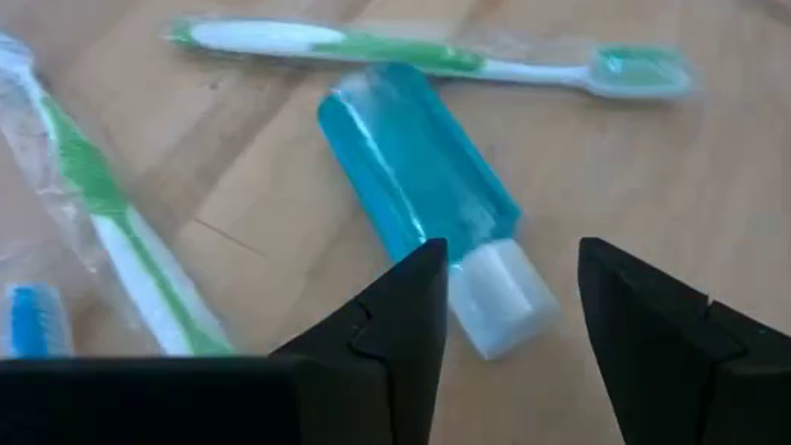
So in this frame, is the green-handled toothbrush @ column 431, row 52 off to the left or the right of the gripper? -> left
Is the loose blue toothpaste tube @ column 422, row 201 situated farther than 4.7 cm from the tips of the gripper's fingers, straight-line? (yes/no) -> No.
From the loose blue toothpaste tube @ column 422, row 201, is the green-handled toothbrush @ column 431, row 52 down or up in the frame? -> up
